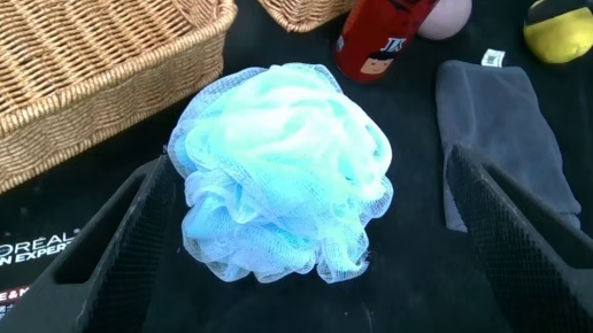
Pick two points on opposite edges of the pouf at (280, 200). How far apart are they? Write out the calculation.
Physical span ≈ 12.9 cm
Edge pixels: (280, 66), (280, 278)
Apparent span = 278 − 66 = 212 px
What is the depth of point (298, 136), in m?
0.198
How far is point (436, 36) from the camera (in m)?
0.392
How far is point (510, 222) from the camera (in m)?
0.090
